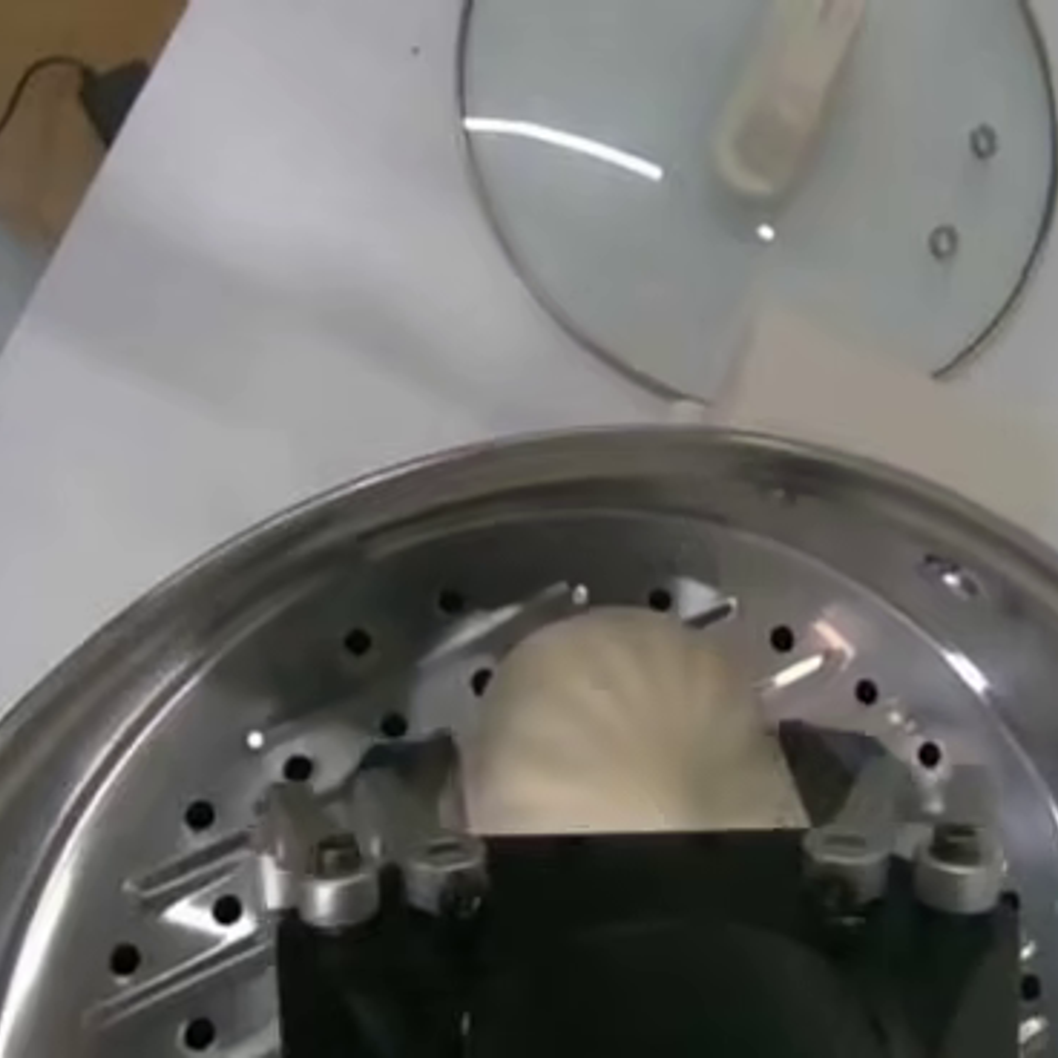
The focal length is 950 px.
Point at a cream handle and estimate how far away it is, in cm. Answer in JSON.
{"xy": [786, 87], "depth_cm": 38.9}
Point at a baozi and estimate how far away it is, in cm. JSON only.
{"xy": [619, 705], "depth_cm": 22.6}
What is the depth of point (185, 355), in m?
0.373
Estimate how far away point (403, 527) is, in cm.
23.8
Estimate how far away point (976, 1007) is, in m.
0.129
